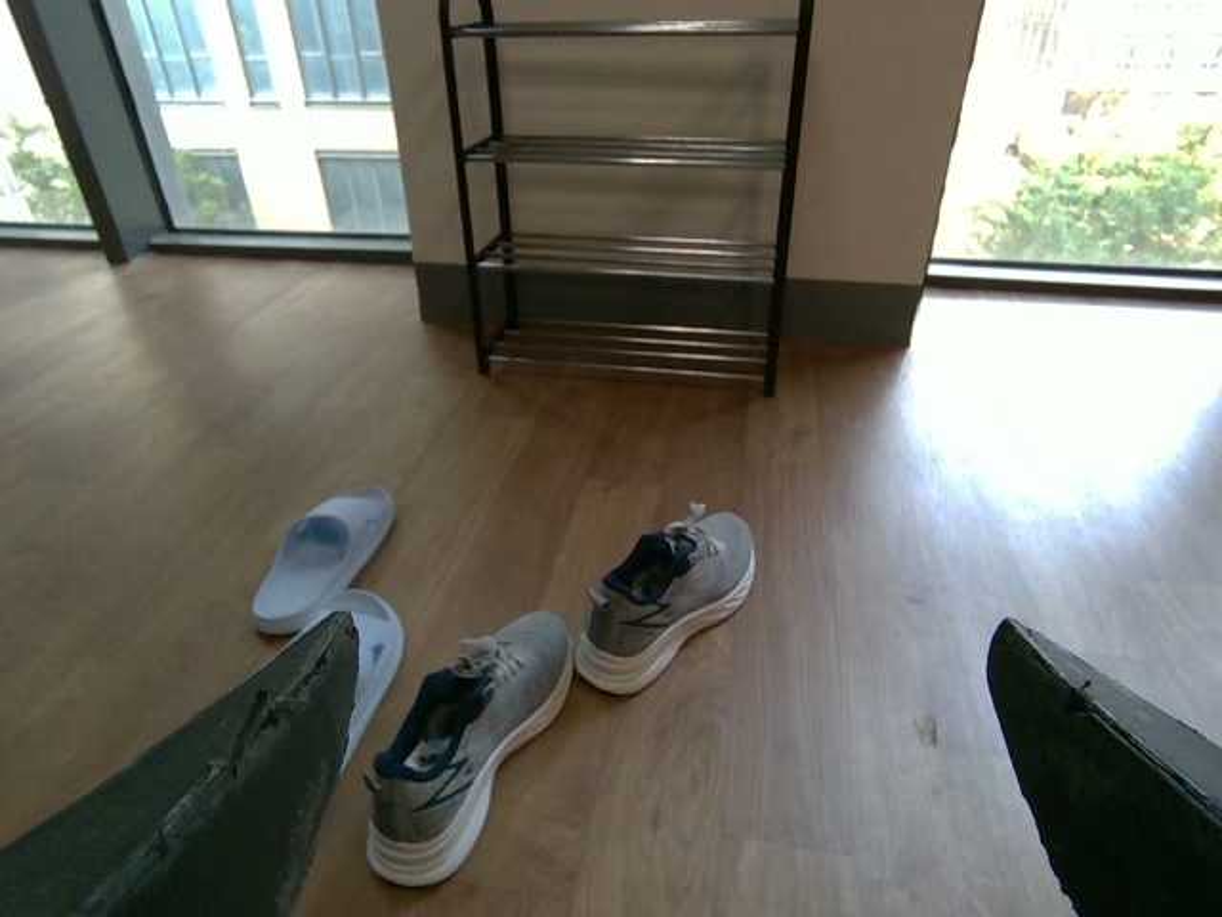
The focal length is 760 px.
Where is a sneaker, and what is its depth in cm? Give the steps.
Pixel: (493, 698)
Opposite edges: (378, 874), (543, 612)
Apparent span = √((543 - 378)² + (874 - 612)²) = 310 px
Real span ≈ 26.0 cm
Distance from the camera = focal length · real span / apparent span = 760 · 26.0 / 310 = 63.7 cm
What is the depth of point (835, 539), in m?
0.93
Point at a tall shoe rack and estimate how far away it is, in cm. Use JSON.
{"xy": [659, 348], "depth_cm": 141.7}
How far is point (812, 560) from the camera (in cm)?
89.2
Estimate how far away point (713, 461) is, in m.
1.07
